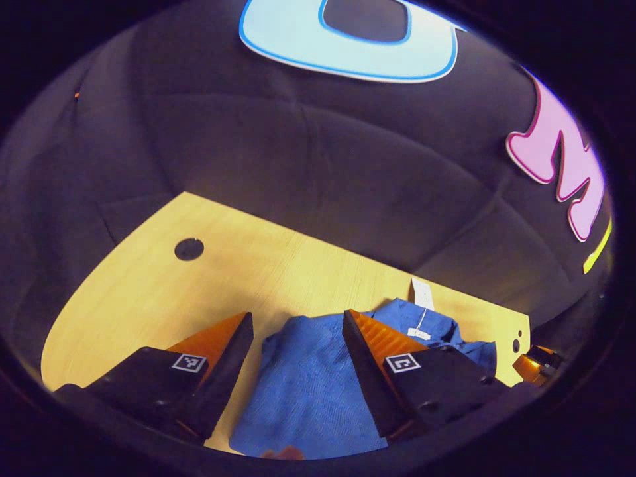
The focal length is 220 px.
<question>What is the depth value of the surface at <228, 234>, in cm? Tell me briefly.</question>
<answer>40.0 centimetres or so.</answer>
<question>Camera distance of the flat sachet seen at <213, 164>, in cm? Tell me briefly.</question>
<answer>I can't find the flat sachet in this picture.</answer>
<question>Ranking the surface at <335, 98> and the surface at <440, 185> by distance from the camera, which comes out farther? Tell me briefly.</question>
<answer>My answer is the surface at <440, 185>.</answer>
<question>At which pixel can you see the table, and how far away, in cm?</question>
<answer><137, 311>, 22.4 centimetres</answer>
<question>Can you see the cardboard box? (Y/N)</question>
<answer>N.</answer>
